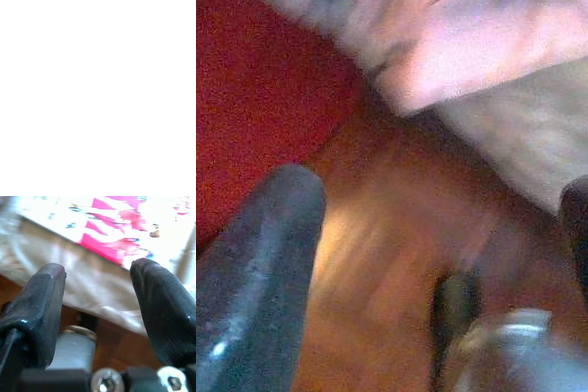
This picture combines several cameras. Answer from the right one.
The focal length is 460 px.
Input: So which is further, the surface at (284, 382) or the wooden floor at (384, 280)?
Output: wooden floor at (384, 280)
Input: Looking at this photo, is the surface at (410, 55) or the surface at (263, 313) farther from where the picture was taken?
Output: surface at (410, 55)
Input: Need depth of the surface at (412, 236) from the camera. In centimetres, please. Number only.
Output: 66.1
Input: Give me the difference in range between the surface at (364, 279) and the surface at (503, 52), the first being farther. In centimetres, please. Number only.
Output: 41.8
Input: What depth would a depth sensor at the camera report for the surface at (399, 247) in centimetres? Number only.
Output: 66.2
